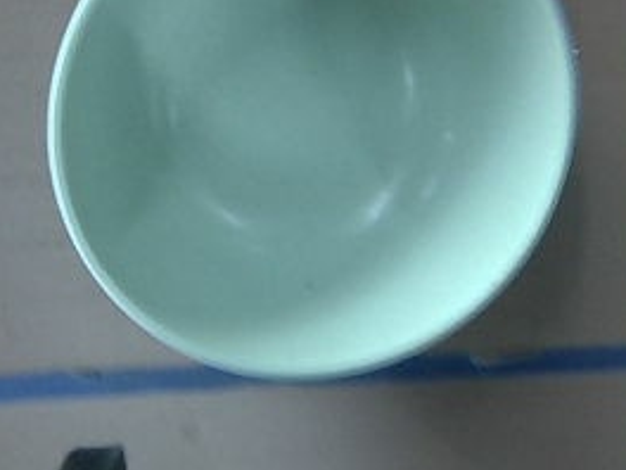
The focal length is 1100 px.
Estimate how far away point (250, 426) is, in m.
0.370
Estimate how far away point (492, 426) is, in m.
0.374
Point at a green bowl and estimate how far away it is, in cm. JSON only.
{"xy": [316, 81], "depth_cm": 34.2}
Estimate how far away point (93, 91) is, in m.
0.300
